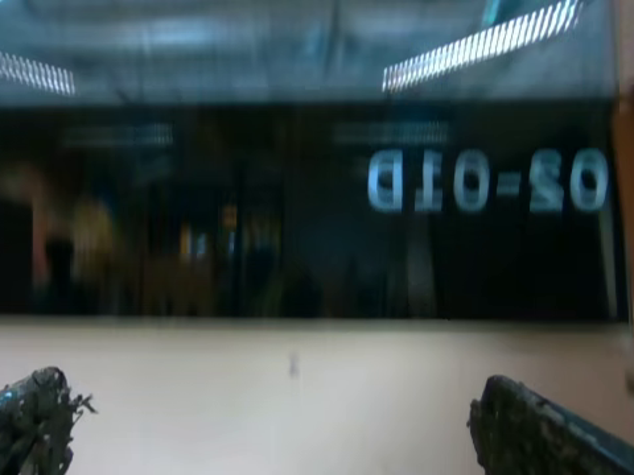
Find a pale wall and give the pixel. (281, 383)
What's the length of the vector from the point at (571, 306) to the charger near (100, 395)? This photo doesn't show any charger.
